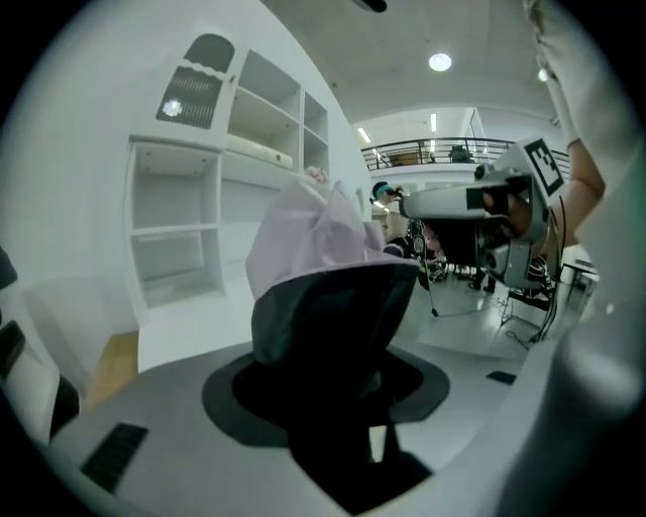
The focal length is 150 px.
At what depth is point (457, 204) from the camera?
3.84 inches

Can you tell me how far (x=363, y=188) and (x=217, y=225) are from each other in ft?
6.31

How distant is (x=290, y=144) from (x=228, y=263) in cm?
68.1

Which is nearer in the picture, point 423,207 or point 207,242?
point 423,207

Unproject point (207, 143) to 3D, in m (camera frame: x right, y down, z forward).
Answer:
(-0.348, -0.344, 0.327)

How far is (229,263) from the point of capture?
680mm

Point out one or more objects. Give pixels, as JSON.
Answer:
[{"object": "umbrella", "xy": [304, 237]}]

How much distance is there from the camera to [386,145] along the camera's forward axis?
127.45 inches

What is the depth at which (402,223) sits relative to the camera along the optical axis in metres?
1.30

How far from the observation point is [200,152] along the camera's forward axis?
333 millimetres

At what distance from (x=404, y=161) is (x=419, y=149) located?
456 millimetres

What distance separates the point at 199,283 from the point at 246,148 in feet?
1.89

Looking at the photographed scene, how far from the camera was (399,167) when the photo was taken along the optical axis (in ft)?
10.13

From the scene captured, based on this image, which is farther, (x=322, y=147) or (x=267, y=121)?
(x=322, y=147)

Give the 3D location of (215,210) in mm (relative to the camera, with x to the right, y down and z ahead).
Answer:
(-340, -150, 412)

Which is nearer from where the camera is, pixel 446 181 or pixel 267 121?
pixel 267 121

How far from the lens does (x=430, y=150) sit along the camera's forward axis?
2717mm

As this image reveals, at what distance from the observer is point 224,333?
0.932ft
